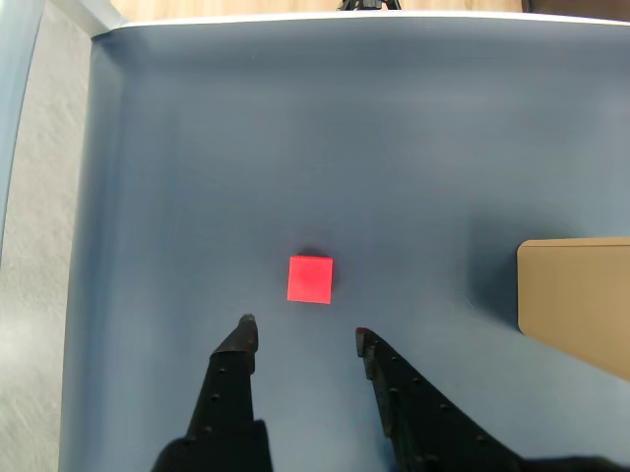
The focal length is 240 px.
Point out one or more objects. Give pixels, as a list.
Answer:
- box (573, 301)
- red cube (310, 279)

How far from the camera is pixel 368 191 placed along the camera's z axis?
0.627ft

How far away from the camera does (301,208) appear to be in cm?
19.6

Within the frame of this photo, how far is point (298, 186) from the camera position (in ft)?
0.646

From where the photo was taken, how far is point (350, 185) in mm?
193

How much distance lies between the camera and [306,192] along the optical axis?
7.72 inches
